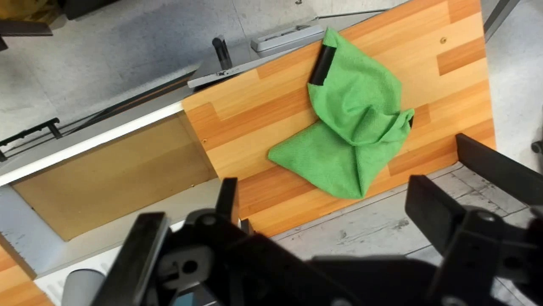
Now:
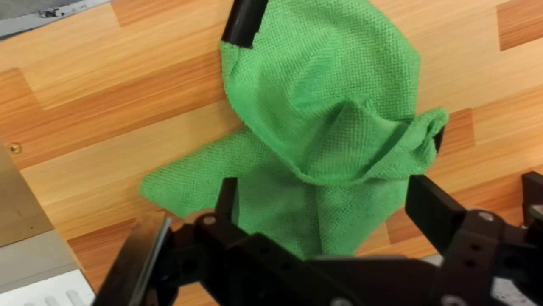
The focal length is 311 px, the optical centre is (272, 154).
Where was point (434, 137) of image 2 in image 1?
[409, 121]
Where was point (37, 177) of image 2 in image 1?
[214, 154]
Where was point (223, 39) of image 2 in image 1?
[309, 82]
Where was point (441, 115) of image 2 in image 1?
[411, 111]
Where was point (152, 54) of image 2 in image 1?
[274, 90]
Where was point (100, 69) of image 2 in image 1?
[249, 99]
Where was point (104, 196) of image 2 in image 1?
[246, 162]
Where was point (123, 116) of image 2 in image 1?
[258, 121]
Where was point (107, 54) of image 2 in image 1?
[253, 92]
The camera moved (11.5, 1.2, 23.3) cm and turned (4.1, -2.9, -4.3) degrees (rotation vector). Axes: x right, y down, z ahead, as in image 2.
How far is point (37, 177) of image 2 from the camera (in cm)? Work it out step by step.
In image 1: (214, 154)
Lens distortion: small
Corrected for the turn = (214, 154) rotated by (-4.1, 2.9, 4.3) degrees = (229, 172)
Shift in x = 229 - 37 = 192 px
Pixels from centre = 229 - 272 = -43 px
Depth = (focal length * move right - pixels from centre * move ahead) / shift = (311 * 11.5 - (-43) * 23.3) / 192 = (3576.5 - (-1001.9)) / 192 = 4578.4 / 192 = 23.8 cm
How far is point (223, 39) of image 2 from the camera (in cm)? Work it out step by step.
In image 1: (309, 82)
Lens distortion: small
Corrected for the turn = (309, 82) rotated by (-4.1, 2.9, 4.3) degrees = (329, 108)
Shift in x = 329 - 223 = 106 px
Pixels from centre = 329 - 272 = 57 px
Depth = (focal length * move right - pixels from centre * move ahead) / shift = (311 * 11.5 - 57 * 23.3) / 106 = (3576.5 - 1328.1) / 106 = 2248.4 / 106 = 21.2 cm
